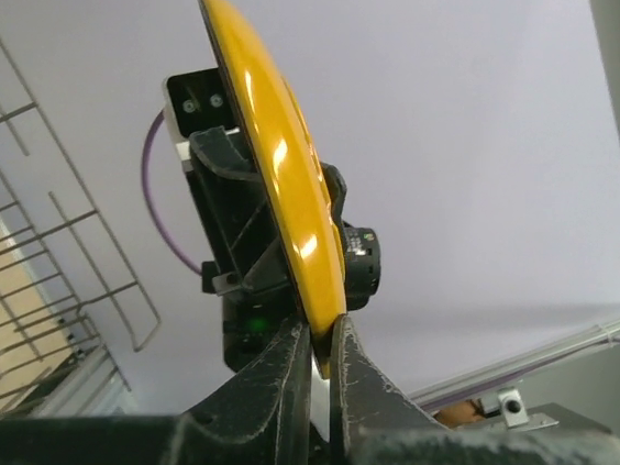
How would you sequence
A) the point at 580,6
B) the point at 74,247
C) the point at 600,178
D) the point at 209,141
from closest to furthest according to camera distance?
the point at 209,141 → the point at 580,6 → the point at 600,178 → the point at 74,247

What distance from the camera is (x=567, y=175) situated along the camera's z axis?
0.727 meters

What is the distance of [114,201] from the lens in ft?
2.544

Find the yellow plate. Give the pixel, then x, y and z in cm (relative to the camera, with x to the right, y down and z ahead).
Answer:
(287,177), at (-0.6, -1.6, 13.8)

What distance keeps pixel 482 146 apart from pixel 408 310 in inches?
11.56

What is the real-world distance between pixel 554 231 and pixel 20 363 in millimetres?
815

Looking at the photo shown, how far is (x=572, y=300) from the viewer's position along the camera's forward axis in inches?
30.53

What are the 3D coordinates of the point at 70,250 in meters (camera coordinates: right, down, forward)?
(-0.387, 0.029, 0.798)

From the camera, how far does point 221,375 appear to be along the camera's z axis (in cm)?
9.4

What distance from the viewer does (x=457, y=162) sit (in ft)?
2.404

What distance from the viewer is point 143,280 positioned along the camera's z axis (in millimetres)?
804

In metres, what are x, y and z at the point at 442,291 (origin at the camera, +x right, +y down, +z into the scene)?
(0.224, 0.100, 0.784)

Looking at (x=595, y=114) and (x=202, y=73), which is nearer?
(x=202, y=73)

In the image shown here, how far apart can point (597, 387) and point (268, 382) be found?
2.856 metres

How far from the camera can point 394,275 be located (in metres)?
0.781

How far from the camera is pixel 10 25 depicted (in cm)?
72.2

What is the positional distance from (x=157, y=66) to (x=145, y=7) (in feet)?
0.268

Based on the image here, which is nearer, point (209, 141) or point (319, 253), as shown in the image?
point (319, 253)
